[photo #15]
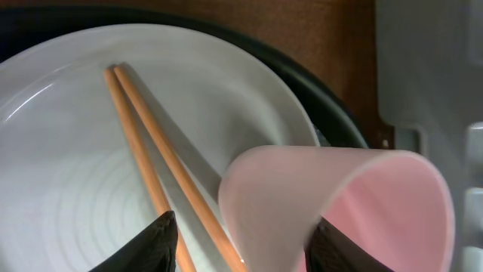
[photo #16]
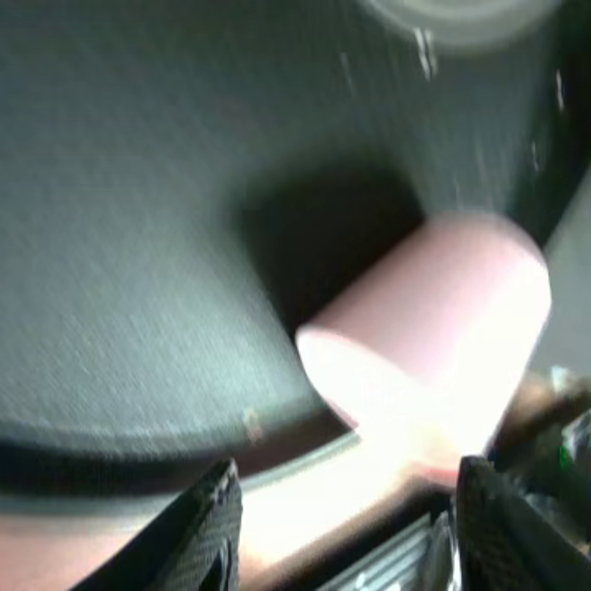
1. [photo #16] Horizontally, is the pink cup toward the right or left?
right
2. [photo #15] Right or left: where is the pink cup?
right
